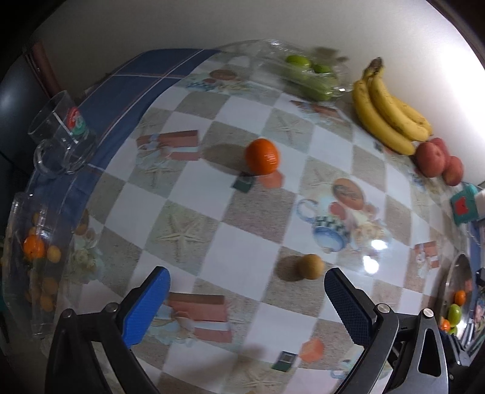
| width of the tangerine at pixel [261, 155] in scene | 3.5 cm |
